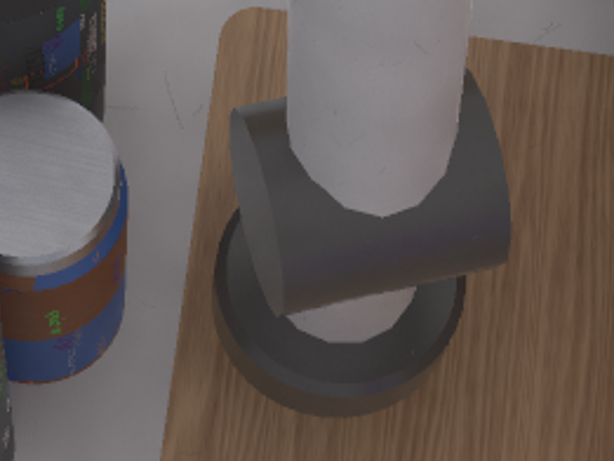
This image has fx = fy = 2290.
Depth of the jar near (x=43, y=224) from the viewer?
73.7 cm.

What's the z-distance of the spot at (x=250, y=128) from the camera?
73.6 cm.

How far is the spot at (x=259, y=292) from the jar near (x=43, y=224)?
12.3 cm.

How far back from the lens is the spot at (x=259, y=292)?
83.7 cm.

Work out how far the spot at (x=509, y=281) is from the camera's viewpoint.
88.5 cm.

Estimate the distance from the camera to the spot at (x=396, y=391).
84.0 cm.

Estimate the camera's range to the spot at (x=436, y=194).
73.3 cm.

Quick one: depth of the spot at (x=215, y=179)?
88.9 cm.

